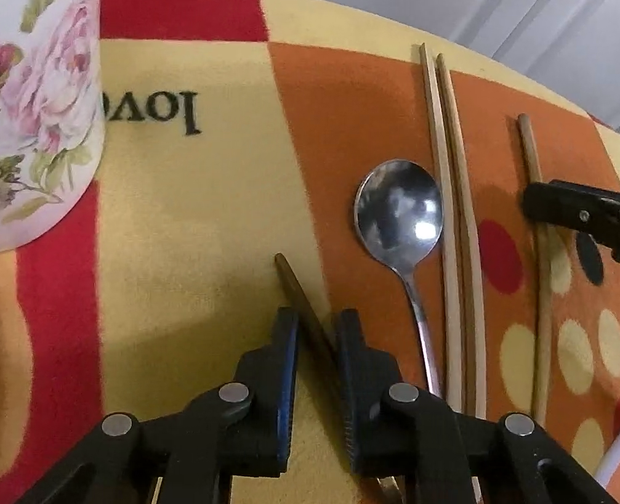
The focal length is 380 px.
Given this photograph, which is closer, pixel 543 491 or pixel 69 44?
pixel 543 491

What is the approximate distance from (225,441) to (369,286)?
0.283ft

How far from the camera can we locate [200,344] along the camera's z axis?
12.0 centimetres

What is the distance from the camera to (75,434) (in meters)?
0.10

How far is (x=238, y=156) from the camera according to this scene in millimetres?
147

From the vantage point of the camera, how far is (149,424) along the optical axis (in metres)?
0.07

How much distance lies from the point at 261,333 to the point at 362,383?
1.99 inches

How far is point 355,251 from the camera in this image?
0.14 meters

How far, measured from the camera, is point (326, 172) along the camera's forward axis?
154mm

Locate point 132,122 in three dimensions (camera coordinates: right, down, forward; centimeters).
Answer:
(-7.6, -5.4, 14.2)

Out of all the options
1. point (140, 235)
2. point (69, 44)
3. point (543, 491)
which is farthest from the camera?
point (140, 235)

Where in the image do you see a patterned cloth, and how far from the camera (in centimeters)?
(173, 211), 13.3 centimeters

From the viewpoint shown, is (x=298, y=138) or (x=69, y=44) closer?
(x=69, y=44)

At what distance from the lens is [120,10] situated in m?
0.16

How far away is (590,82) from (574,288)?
2.141 feet

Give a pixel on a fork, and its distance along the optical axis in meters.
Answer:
[298,288], 0.133 meters

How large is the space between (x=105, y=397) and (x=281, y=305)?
0.07 m

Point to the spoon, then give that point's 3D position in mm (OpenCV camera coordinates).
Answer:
(399, 211), at (32, -14, 134)

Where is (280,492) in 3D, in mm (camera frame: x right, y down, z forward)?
(-10, 80, 108)

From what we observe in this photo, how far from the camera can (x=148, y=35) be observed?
0.16 meters
